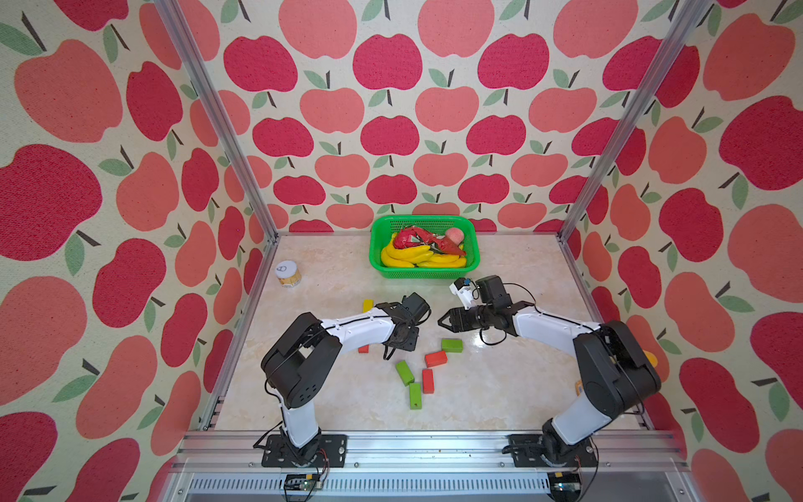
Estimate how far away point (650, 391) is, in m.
0.473
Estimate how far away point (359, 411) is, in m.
0.821
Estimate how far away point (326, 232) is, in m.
1.289
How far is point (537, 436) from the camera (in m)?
0.773
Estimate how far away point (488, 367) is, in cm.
89.8
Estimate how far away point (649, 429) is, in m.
0.818
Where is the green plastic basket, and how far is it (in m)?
(382, 227), 1.153 m
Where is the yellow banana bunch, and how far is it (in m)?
(424, 257), 1.049 m
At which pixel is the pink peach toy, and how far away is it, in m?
(457, 234), 1.135 m
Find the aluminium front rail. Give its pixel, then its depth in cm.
(664, 474), 73.0 cm
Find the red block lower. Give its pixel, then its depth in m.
(428, 375), 0.863 m
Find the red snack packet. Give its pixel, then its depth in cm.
(407, 237), 110.4 cm
